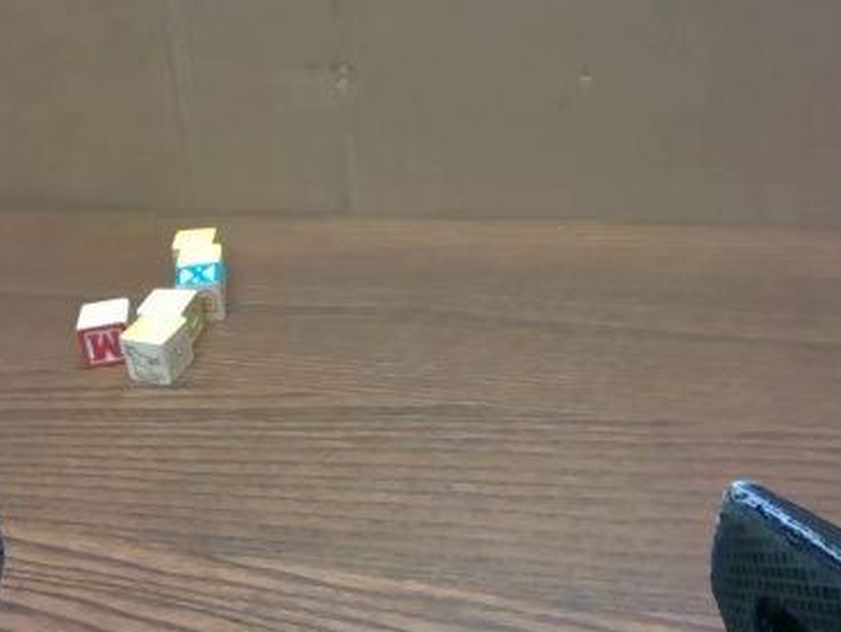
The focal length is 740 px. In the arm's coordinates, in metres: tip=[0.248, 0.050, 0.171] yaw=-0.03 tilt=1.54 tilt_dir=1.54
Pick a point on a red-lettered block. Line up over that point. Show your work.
Red-lettered block: at (101, 322)
Going straight down, the gripper lands: below the picture
Offset right in the picture ~ -0.168 m
Offset up in the picture ~ 0.317 m
Picture right, in the arm's axes = (cos(yaw), sin(yaw)) = (cos(-0.03), sin(-0.03)) = (1.000, -0.030)
Picture up, in the arm's axes = (-sin(yaw), cos(yaw)) = (0.030, 1.000)
Move = offset right * picture right + offset up * picture up = -0.168 * (1.000, -0.030) + 0.317 * (0.030, 1.000) = (-0.158, 0.322) m
Goal = tip + move = (0.248, 0.050) + (-0.158, 0.322) = (0.090, 0.372) m
Length of the move = sqrt((-0.158)**2 + 0.322**2) = 0.359 m
Lined up before the move (within 0.02 m)? 0.359 >= 0.02, so no
